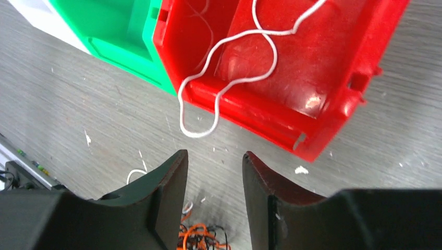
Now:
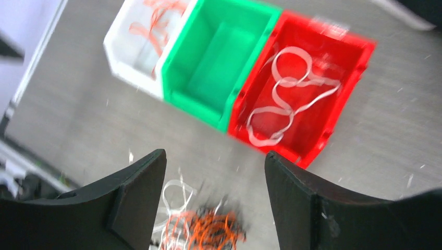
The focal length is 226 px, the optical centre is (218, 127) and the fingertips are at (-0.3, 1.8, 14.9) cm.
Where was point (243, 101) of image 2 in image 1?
[168, 27]
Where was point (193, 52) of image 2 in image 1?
out of view
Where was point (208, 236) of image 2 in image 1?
out of view
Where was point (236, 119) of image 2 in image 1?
[175, 63]
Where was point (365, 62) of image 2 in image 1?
out of view
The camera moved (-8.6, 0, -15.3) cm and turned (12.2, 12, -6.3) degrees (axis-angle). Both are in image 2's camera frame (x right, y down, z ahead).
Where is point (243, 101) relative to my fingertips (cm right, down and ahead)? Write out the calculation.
Match in image 1: (168, 27)
Lens distortion: small
With the camera's turn undone = (168, 27) rotated by (-12.2, -12, 6.3) degrees = (130, 69)
Disparity in x = 130 - 243 = -113 px
Pixels from centre = 130 - 218 = -88 px
Depth = (focal length * move right - pixels from centre * move ahead) / disparity = (226 * (-8.6) - (-88) * (-15.3)) / (-113) = (-1943.6 - 1346.4) / (-113) = -3290 / (-113) = 29.1 cm
Right of the camera = (x - centre x) * depth / focal length = (243 - 218) * 29.1 / 226 = 3.2 cm
Down from the camera = (y - centre y) * depth / focal length = (101 - 127) * 29.1 / 226 = -3.3 cm
From the fingertips = (right, down, depth) - fingertips = (3.2, -3.3, 29.1) - (-0.3, 1.8, 14.9) = (3.5, -5.1, 14.2) cm
Between the fingers? no
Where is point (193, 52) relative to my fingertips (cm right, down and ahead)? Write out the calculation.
Match in image 1: out of view, so can't triangulate
Estimated depth: about 36.3 cm
Right of the camera: about -4.1 cm
Down from the camera: about -12.2 cm
From the fingertips = (right, down, depth) - fingertips = (-4.1, -12.2, 36.3) - (-0.3, 1.8, 14.9) = (-3.8, -14.0, 21.4) cm
Between the fingers? no
